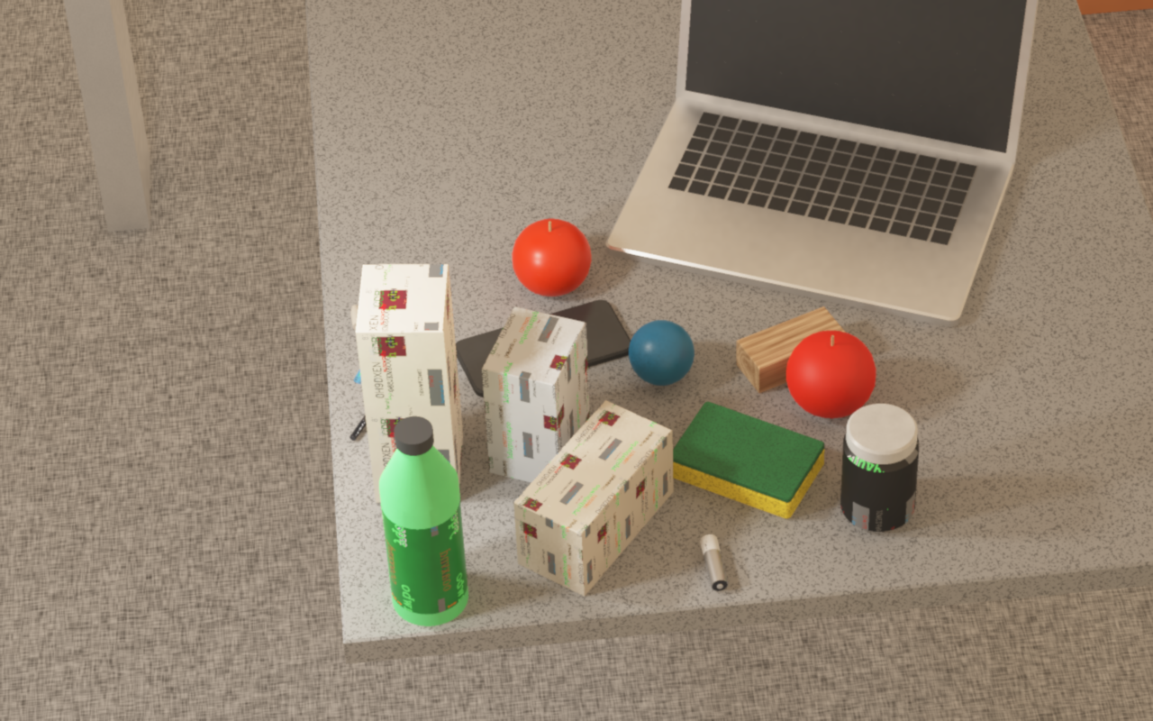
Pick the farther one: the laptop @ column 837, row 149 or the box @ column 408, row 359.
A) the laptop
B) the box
A)

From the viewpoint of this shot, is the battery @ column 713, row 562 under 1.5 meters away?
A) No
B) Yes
A)

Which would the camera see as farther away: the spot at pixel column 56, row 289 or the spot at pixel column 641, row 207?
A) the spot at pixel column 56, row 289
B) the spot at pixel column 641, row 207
A)

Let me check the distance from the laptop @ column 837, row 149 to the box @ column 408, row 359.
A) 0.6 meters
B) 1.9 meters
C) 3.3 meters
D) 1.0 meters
A)

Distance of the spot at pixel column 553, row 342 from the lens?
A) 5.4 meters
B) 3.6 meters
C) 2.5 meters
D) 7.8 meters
C)

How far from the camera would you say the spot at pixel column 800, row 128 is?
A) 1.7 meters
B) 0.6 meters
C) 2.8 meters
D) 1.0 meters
C)

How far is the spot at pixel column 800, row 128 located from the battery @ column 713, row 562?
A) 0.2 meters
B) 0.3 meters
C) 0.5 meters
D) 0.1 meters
C)

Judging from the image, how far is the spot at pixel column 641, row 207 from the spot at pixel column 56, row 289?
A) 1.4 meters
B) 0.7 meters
A)

